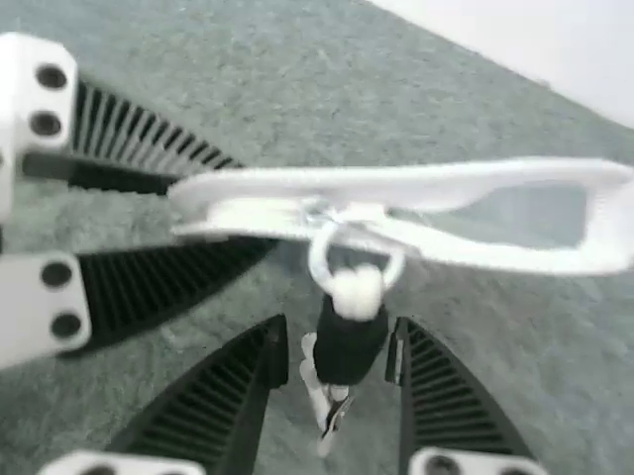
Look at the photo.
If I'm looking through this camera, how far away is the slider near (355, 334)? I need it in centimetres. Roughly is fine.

Looks like 12cm.

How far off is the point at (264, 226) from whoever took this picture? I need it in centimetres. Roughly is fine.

15cm.

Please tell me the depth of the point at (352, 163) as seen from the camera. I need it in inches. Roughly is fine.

13in.

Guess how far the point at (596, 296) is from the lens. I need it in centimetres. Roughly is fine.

30cm.

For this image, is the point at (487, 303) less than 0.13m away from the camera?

No

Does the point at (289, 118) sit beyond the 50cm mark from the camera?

No

